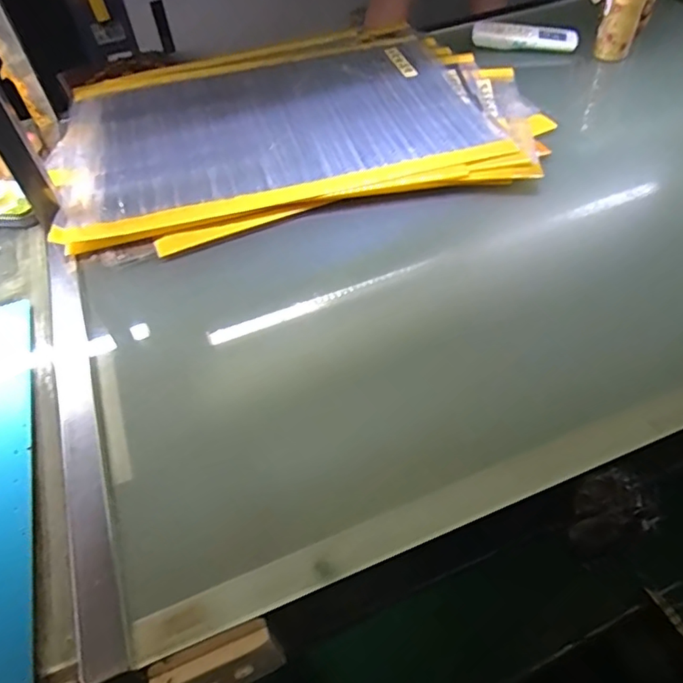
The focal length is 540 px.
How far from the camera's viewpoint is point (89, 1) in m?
1.415

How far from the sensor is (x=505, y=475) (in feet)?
1.365

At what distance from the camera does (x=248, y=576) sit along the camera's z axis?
384mm

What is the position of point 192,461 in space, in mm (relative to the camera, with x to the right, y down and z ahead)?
(-126, 101, 457)

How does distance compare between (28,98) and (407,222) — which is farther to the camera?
(28,98)

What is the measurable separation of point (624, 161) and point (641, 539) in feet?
2.117

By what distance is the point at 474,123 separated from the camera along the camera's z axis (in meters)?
0.711

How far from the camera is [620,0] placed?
764 millimetres

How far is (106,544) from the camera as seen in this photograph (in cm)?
39.9

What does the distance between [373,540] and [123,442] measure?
224 millimetres

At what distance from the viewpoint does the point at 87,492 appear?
42.4 centimetres

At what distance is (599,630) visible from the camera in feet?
2.850

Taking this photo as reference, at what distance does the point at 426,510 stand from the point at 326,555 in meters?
0.081

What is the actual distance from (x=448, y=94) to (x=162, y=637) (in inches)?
29.00

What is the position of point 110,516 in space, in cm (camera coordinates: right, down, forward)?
(-17.6, 13.3, 41.2)

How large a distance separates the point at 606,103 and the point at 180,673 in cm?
97.6

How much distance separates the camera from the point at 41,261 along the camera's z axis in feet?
1.967

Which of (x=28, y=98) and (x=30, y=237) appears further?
(x=28, y=98)

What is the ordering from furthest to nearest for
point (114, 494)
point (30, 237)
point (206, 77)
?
point (206, 77) > point (30, 237) > point (114, 494)

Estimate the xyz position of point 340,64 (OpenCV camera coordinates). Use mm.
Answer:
(-2, -449, 875)

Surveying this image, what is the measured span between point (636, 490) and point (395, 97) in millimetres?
612

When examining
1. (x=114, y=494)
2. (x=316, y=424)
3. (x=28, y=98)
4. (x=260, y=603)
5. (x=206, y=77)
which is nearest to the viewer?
(x=260, y=603)
